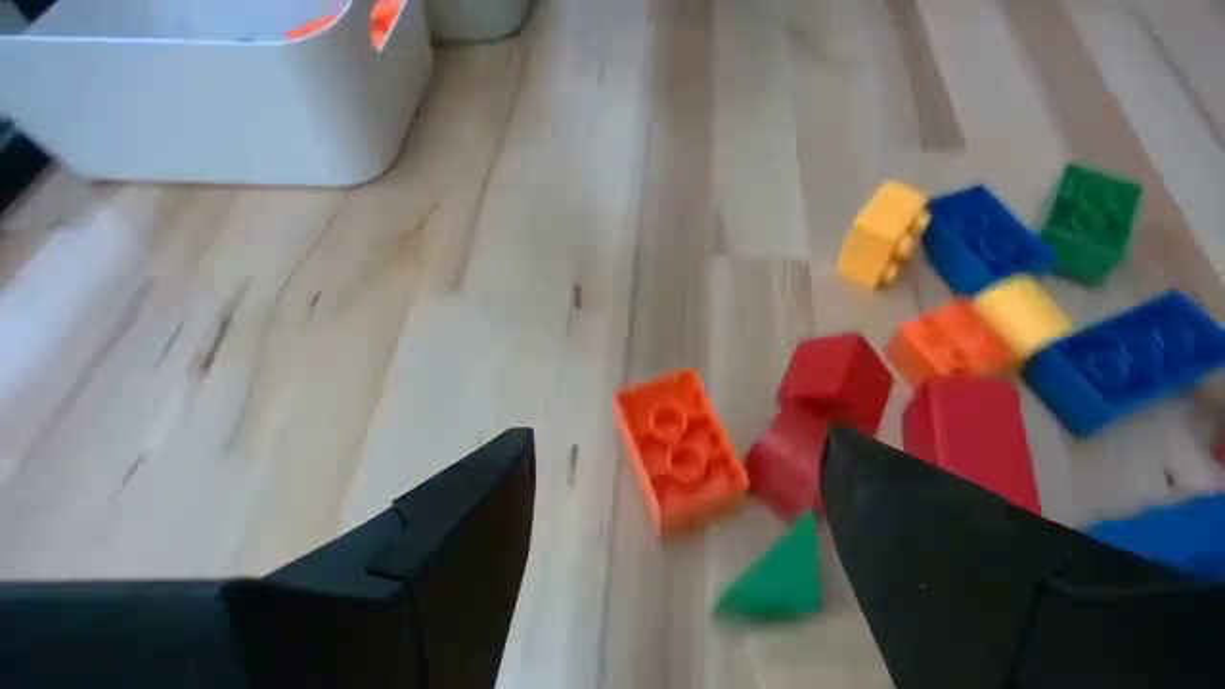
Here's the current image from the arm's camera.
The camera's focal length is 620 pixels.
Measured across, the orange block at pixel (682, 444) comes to 3 centimeters.
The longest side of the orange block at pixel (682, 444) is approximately 5 centimeters.
